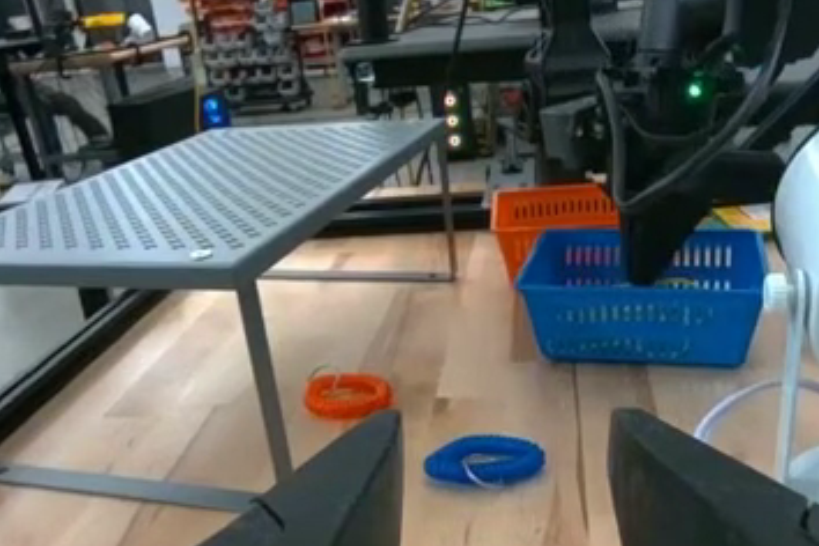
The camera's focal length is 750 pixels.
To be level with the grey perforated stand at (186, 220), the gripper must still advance 28.9 centimeters.
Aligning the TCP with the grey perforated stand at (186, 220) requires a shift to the left.
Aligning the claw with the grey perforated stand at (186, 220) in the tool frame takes 14.6 centimeters to the left and 3.7 centimeters down.
